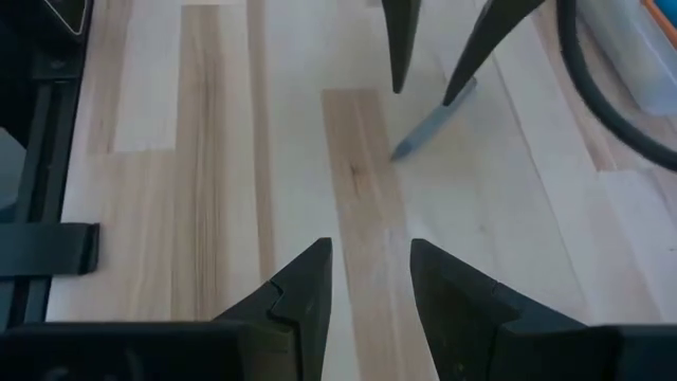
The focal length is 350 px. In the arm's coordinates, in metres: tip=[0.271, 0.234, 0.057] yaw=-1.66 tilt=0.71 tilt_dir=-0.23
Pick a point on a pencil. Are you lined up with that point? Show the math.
Pencil: at (433, 121)
Where the gripper would land if lowered straight down: (342, 277)
Error right in the image ≈ 0.059 m
Error up in the image ≈ 0.101 m
Image right, in the arm's axes = (cos(yaw), sin(yaw)) = (cos(-1.66), sin(-1.66)) = (-0.089, -0.996)
Image up, in the arm's axes = (-sin(yaw), cos(yaw)) = (0.996, -0.089)
Move = error right · image right + error up · image up = 0.059 · (-0.089, -0.996) + 0.101 · (0.996, -0.089) = (0.095, -0.068) m
Target = tip + move = (0.271, 0.234) + (0.095, -0.068) = (0.366, 0.166) m
Length of the move = √(0.095² + (-0.068)²) = 0.117 m
Lined up (within 0.02 m)? 0.117 ≥ 0.02, so no
